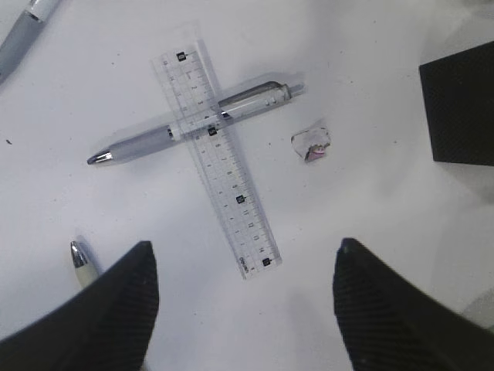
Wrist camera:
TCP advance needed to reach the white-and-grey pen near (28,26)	5.8 inches
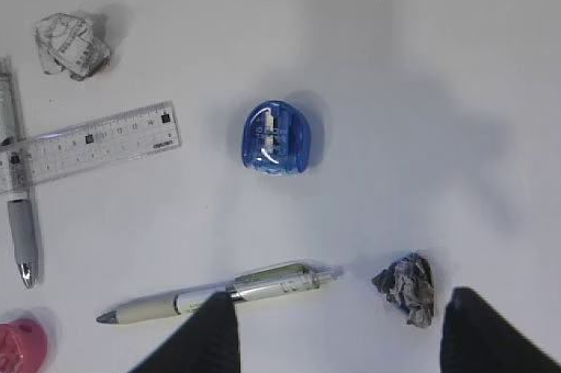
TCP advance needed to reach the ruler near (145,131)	8.7 inches
